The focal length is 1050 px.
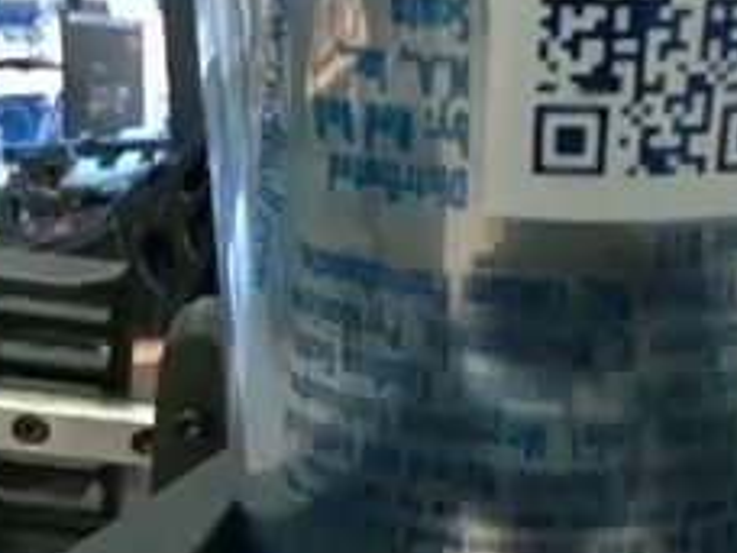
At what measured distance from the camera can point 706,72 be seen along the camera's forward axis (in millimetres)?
64

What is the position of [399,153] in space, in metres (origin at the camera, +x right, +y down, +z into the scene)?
(0.002, -0.008, 0.068)

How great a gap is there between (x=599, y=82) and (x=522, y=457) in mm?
25

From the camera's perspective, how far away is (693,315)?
0.07 m

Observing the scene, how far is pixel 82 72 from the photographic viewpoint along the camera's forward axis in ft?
10.69

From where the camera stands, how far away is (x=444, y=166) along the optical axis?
6.7cm

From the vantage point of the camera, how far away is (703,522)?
0.07 m

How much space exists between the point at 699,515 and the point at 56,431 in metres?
0.13

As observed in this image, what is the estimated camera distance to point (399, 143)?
0.07 m

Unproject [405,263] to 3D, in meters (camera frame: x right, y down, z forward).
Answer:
(0.003, -0.001, 0.069)

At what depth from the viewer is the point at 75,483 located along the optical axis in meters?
0.18

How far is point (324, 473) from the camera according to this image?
0.08 metres

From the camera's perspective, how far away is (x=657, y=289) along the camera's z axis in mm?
67

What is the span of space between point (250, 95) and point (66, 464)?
0.409 ft

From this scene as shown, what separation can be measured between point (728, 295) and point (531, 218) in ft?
0.05

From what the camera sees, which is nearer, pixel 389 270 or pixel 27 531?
pixel 389 270

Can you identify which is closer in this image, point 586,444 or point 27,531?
point 586,444

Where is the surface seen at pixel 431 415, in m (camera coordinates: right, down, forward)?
(0.004, 0.010, 0.071)
